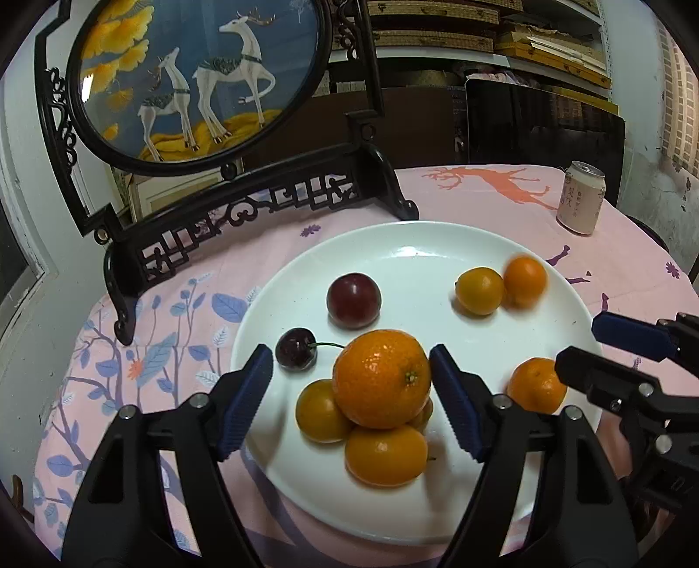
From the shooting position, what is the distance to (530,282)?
0.550ft

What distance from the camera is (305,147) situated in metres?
0.934

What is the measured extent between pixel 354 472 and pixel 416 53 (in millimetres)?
1130

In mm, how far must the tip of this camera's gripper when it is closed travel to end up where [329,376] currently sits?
56

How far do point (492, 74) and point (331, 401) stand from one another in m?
1.238

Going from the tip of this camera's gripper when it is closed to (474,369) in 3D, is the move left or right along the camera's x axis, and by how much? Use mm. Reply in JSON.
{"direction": "right", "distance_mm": 84}

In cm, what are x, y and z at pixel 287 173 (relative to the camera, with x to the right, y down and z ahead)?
(-7.3, -12.1, 29.2)

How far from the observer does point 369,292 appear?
0.187 metres

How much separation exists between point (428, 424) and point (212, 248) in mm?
321

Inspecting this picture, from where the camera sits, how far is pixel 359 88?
2.737 ft

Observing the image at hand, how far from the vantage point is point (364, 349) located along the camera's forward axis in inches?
4.10

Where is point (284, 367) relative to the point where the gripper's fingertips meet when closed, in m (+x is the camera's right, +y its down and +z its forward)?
(-0.043, 0.026, 0.039)

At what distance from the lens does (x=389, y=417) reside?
0.097 metres

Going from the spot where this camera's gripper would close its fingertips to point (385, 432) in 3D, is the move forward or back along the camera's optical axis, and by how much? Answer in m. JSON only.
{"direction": "back", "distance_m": 0.024}

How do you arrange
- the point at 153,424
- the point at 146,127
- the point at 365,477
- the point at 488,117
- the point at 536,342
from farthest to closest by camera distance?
the point at 488,117
the point at 146,127
the point at 536,342
the point at 365,477
the point at 153,424

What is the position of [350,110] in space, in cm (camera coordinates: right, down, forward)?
(0.4, -61.1, 85.5)

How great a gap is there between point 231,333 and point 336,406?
5.29 inches

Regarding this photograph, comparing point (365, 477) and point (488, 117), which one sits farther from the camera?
point (488, 117)

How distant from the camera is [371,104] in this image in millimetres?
288

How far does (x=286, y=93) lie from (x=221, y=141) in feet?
0.293

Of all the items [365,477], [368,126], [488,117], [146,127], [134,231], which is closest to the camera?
[365,477]

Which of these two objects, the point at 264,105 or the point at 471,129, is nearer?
the point at 264,105

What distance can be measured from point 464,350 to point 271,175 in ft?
0.870

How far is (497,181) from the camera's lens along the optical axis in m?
0.394

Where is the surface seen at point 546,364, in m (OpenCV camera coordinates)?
(0.112, 0.050, 0.117)

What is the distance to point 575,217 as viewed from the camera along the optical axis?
10.05 inches
